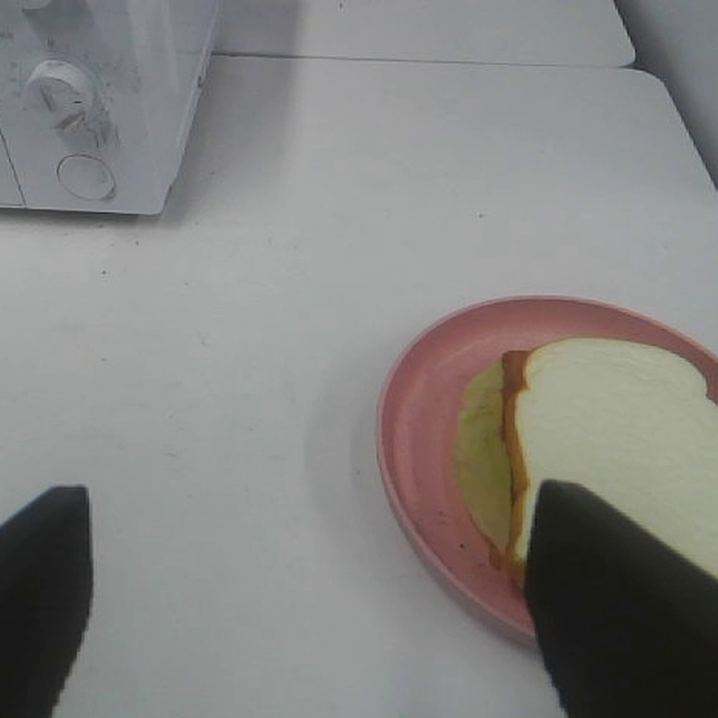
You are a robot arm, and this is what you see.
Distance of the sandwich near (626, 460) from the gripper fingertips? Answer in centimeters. Roughly 26.8 centimetres.
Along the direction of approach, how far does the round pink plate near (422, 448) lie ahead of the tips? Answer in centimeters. Roughly 25.0 centimetres.
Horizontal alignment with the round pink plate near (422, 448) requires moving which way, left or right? Right.
